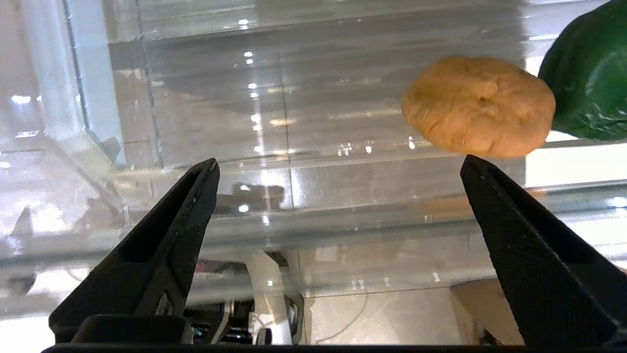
### The surface at x=610, y=51 is how far from the surface at x=144, y=14 (mm)?
They're about 351 millimeters apart.

### The surface at x=144, y=14 — depth (mm)?
Somewhere near 287 millimeters.

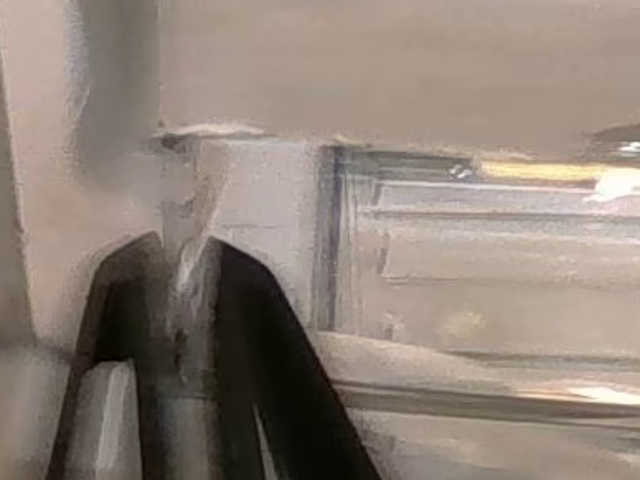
### The surface at x=32, y=70 is how far from the surface at x=2, y=421 (mm)?
They're about 95 millimeters apart.

### The surface at x=4, y=48 — depth (mm)?
Somewhere near 253 millimeters.

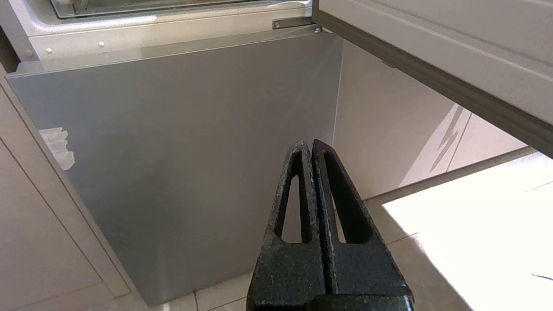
### The surface at x=72, y=146 is how far from the surface at x=529, y=136 (mm)?
They're about 695 millimeters apart.

### The surface at x=100, y=240 — depth (mm)?
Somewhere near 850 millimeters.

